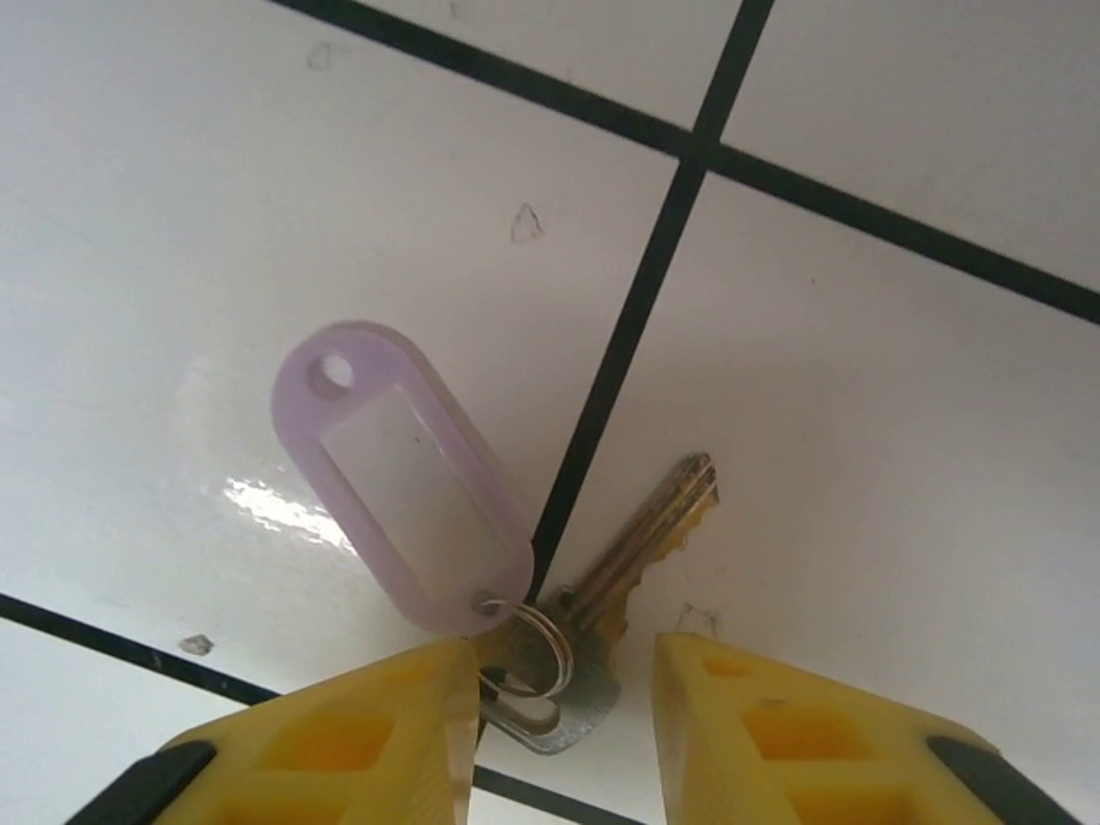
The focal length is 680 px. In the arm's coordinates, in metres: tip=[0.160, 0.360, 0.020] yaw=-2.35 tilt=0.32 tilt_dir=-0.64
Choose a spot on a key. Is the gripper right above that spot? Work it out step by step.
Key: at (590, 611)
Where the gripper would land: (567, 637)
Error right in the picture: about 0.004 m
Error up in the picture: about 0.004 m
Picture right, in the arm's axes = (cos(yaw), sin(yaw)) = (cos(-2.35), sin(-2.35)) = (-0.703, -0.711)
Picture up, in the arm's axes = (-sin(yaw), cos(yaw)) = (0.711, -0.703)
Move = error right * picture right + error up * picture up = 0.004 * (-0.703, -0.711) + 0.004 * (0.711, -0.703) = (0.000, -0.006) m
Goal = tip + move = (0.160, 0.360) + (0.000, -0.006) = (0.160, 0.354) m
Distance to move = sqrt(0.000^2 + (-0.006)^2) = 0.006 m
Lined up (within 0.02 m)? 0.006 < 0.02, so yes
